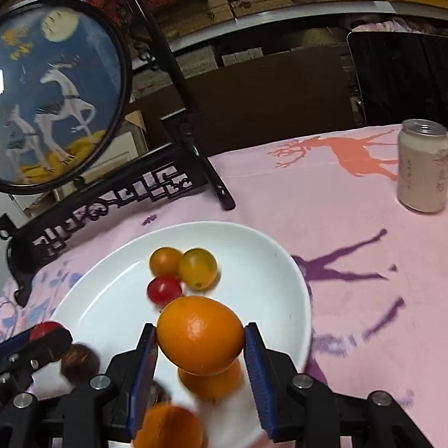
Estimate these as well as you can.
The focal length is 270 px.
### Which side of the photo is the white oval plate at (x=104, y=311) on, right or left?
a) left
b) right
a) left

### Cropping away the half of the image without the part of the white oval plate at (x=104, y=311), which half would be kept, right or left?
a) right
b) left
b) left

